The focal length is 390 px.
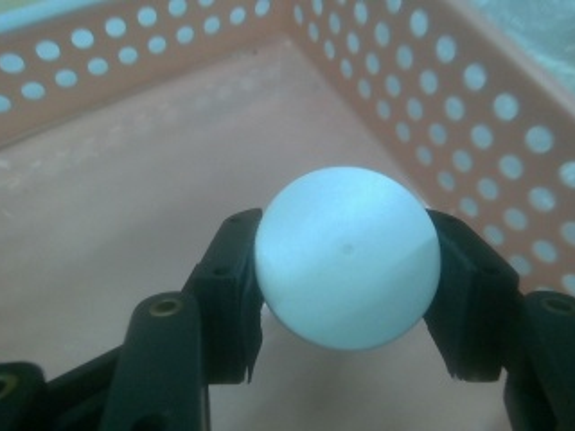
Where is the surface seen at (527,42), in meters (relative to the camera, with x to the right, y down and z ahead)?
(0.147, -0.106, 0.232)

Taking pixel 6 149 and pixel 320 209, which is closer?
pixel 320 209

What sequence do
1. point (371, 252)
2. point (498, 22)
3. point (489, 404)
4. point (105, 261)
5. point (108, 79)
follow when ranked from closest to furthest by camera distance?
point (371, 252) < point (489, 404) < point (105, 261) < point (108, 79) < point (498, 22)

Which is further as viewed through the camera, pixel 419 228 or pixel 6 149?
pixel 6 149

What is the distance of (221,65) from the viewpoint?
21.9 cm

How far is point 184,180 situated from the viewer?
7.44 inches

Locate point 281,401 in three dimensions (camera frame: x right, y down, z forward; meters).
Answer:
(-0.002, 0.072, 0.151)

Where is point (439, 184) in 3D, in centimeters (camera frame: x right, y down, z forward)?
(6.8, -1.4, 17.2)

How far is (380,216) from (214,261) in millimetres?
33

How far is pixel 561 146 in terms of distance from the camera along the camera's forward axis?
4.54 inches

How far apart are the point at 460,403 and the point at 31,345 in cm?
17.2

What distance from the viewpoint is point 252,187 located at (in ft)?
0.62

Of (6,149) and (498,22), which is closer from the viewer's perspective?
(6,149)

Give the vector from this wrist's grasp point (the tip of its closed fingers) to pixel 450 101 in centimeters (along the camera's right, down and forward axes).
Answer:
(4.8, -5.1, 3.3)

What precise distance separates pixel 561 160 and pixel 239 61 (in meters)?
0.17

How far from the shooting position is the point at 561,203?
124 millimetres

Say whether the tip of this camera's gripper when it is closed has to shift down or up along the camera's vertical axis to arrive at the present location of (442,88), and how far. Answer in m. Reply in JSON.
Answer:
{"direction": "up", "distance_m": 0.056}

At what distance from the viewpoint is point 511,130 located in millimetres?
128

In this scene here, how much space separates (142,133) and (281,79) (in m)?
0.08

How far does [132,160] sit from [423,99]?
0.14 meters

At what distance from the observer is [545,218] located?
0.433 feet

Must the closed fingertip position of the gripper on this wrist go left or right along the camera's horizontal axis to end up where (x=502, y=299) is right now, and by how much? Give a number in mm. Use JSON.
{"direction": "right", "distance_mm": 24}

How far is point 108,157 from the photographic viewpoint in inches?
7.62

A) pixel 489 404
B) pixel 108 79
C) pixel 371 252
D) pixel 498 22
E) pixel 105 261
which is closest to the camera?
pixel 371 252

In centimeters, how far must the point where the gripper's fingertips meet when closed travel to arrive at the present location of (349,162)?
9.0

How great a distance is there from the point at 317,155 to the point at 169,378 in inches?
6.11

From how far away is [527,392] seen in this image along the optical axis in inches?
2.44
